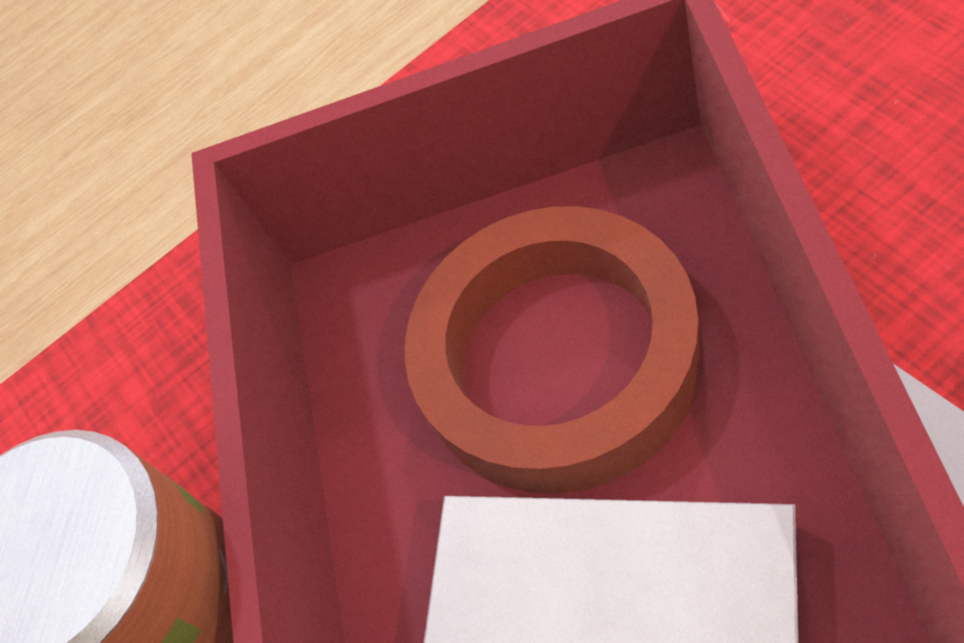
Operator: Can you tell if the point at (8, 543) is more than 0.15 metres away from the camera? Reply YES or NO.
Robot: YES
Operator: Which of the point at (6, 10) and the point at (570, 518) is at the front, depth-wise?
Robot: the point at (570, 518)
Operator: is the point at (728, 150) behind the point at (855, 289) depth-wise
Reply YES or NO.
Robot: YES
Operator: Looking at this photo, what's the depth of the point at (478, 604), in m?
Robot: approx. 0.348 metres
